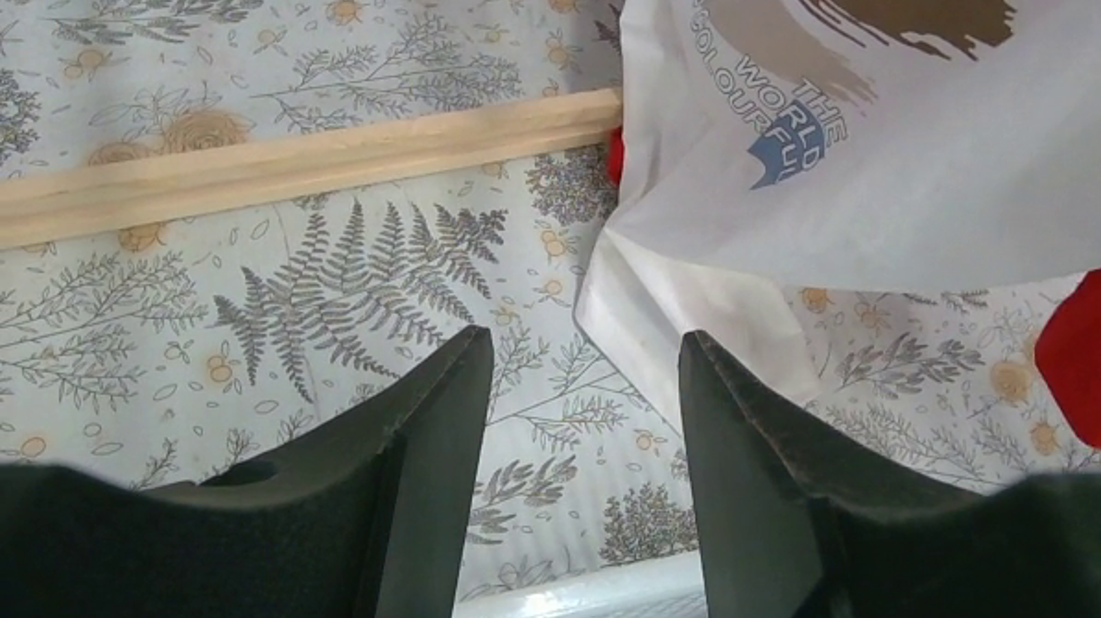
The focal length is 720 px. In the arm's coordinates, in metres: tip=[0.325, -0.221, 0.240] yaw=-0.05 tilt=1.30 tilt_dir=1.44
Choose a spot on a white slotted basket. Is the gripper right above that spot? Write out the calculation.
White slotted basket: pixel (646, 604)
Going straight down, the gripper lands at: (454, 471)
Error right in the picture ~ 0.064 m
Error up in the picture ~ -0.055 m
Picture right, in the arm's axes = (cos(yaw), sin(yaw)) = (cos(-0.05), sin(-0.05)) = (0.999, -0.050)
Picture up, in the arm's axes = (-sin(yaw), cos(yaw)) = (0.050, 0.999)
Move = error right * picture right + error up * picture up = 0.064 * (0.999, -0.050) + (-0.055) * (0.050, 0.999) = (0.061, -0.058) m
Target = tip + move = (0.325, -0.221) + (0.061, -0.058) = (0.386, -0.279) m
Length of the move = sqrt(0.061**2 + (-0.058)**2) = 0.084 m
Lined up (within 0.02 m)? 0.084 >= 0.02, so no
